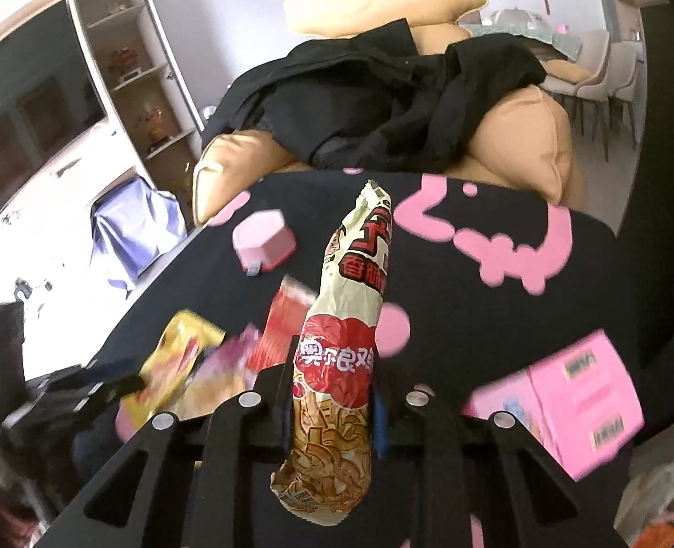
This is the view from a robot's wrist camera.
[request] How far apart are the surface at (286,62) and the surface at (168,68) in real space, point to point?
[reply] 130.2 cm
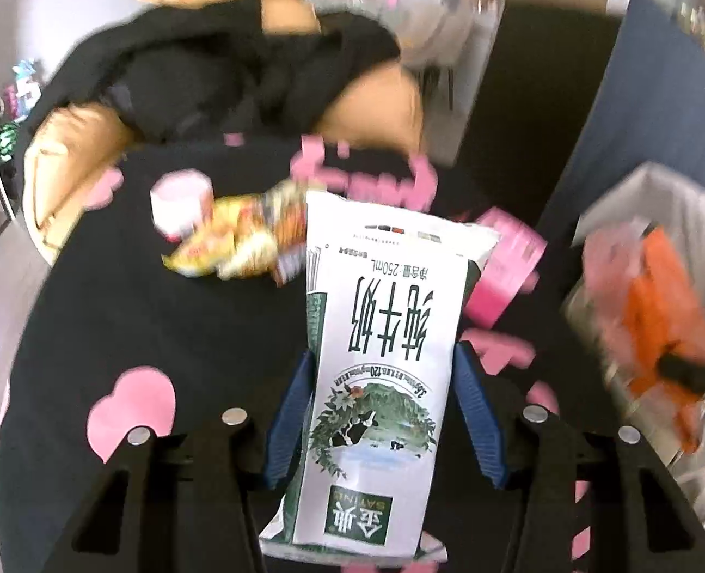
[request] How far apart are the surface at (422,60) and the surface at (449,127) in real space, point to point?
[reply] 66.1 cm
